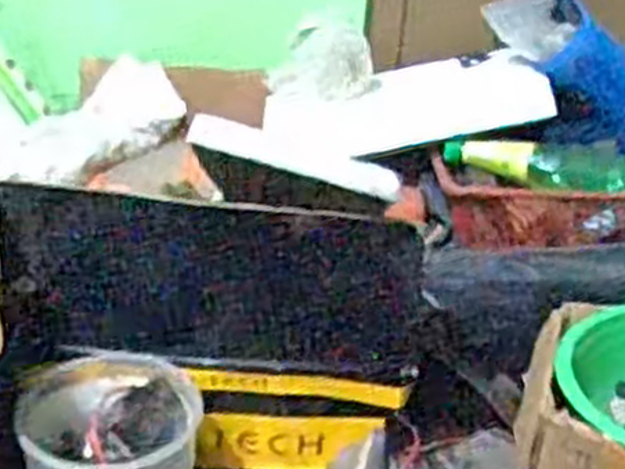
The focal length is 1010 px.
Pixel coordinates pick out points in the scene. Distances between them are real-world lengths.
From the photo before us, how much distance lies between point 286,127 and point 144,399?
37.2 centimetres

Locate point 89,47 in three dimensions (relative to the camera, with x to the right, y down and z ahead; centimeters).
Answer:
(-29.4, -24.7, 136.5)

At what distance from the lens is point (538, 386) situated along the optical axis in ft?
3.310

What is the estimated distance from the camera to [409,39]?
1315mm

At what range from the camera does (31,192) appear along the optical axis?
1015 millimetres

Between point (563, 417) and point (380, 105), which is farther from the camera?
point (380, 105)

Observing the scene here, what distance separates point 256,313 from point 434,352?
21.4cm

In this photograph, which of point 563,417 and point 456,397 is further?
point 456,397

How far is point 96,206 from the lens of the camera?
1.042 m

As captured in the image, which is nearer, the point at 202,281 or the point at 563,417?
the point at 563,417

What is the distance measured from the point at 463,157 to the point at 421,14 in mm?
236

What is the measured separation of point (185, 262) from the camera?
1073 mm

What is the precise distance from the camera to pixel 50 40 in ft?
4.466

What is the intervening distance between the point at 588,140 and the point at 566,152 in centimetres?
3.0

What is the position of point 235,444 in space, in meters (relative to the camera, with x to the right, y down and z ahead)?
(-0.082, 0.227, 1.113)

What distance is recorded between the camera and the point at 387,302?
3.751 feet

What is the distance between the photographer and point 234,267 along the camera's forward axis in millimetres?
1087

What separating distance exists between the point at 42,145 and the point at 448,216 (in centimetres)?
47.1

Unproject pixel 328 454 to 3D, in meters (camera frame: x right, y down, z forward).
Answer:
(0.018, 0.240, 1.118)

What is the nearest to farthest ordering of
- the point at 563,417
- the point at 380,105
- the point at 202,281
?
the point at 563,417 → the point at 202,281 → the point at 380,105

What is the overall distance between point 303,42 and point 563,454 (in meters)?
0.579

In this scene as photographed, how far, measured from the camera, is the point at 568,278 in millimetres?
1188

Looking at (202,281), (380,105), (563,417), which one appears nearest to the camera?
(563,417)
